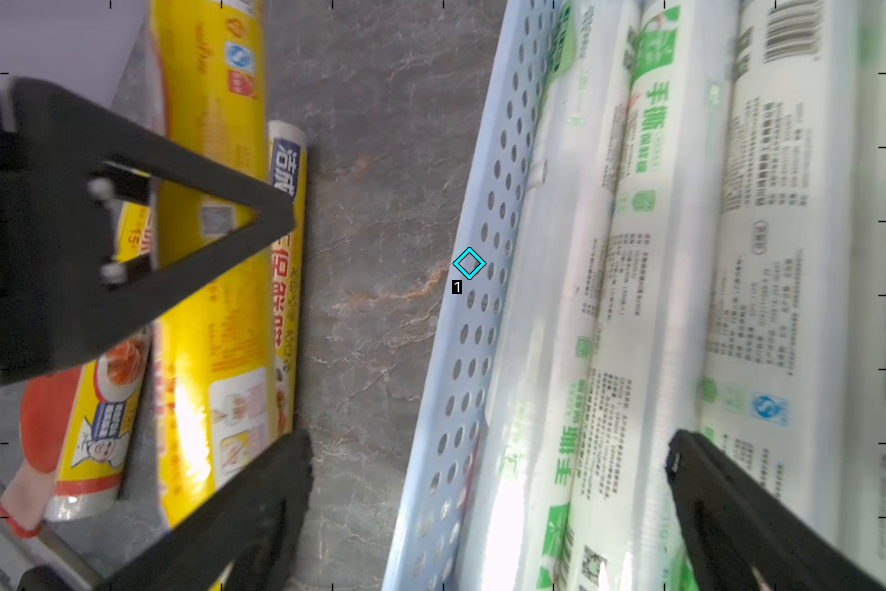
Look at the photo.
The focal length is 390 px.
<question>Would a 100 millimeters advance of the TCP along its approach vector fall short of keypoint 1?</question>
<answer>No</answer>
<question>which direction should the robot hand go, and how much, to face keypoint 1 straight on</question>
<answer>8 millimeters to the left, 4 millimeters up</answer>
